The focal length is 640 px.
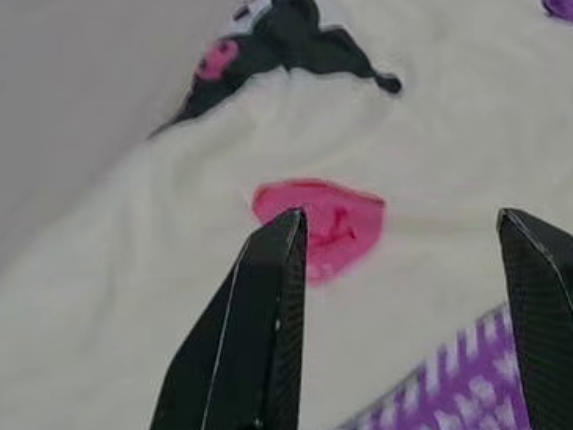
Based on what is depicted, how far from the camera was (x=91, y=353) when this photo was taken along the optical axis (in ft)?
0.98

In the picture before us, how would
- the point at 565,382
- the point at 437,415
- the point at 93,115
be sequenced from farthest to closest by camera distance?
the point at 93,115
the point at 437,415
the point at 565,382

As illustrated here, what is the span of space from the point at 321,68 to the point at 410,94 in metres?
0.07

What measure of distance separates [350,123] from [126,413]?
0.22 metres

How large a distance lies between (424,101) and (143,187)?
0.619 ft

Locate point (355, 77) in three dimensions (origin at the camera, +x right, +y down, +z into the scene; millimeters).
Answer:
(49, -97, 443)

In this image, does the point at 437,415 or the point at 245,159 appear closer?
the point at 437,415

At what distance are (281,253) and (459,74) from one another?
0.38 m

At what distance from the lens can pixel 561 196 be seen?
340 millimetres

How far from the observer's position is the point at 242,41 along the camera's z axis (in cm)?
49.9

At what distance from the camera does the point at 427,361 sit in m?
0.27

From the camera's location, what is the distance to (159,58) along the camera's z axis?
0.61m

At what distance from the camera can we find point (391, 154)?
384 mm

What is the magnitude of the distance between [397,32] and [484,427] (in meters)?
0.33

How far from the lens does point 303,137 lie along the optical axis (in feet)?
1.32

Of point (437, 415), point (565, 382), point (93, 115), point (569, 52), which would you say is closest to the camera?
point (565, 382)

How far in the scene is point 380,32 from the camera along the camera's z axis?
0.48 m

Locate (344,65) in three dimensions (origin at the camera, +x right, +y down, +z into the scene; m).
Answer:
(0.042, -0.108, 0.453)

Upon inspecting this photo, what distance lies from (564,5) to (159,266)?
1.215 feet

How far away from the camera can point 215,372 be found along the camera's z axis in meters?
0.08

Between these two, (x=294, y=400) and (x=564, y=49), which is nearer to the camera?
(x=294, y=400)

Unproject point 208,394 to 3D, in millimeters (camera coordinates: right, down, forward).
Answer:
(-8, 19, 73)

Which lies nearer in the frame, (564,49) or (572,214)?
(572,214)
